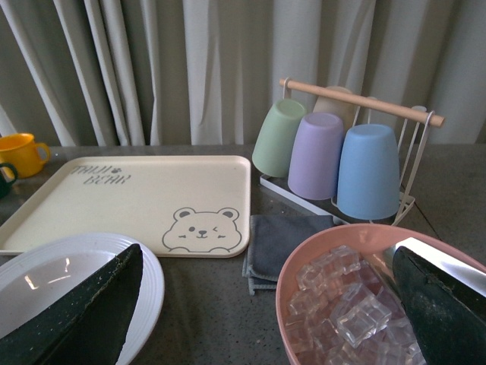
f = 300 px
The lateral correction needed for the grey cloth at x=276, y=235 is to the right.
The forward distance from the fingertips along the tool axis to the cup rack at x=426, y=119 is 275 mm.
Moving straight along its axis, the tool tip reaches the level of the grey cloth after 257 mm.
To reach the cup rack, the hand has to go right.
